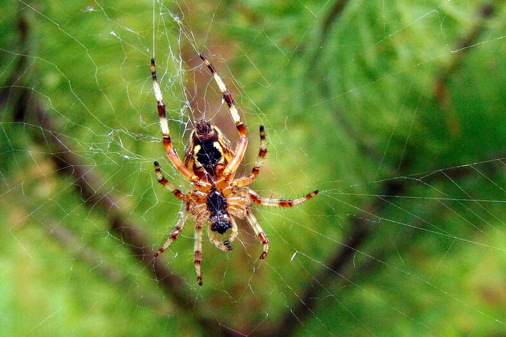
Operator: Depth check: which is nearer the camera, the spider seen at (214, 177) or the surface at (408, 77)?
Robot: The surface at (408, 77) is closest.
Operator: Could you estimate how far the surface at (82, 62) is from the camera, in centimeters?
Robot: 5.7 cm, roughly.
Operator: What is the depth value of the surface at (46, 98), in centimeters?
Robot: Roughly 5.5 cm from the viewpoint.
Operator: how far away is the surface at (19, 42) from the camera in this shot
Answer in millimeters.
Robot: Around 51 mm.
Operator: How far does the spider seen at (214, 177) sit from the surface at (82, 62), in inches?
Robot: roughly 1.5 in
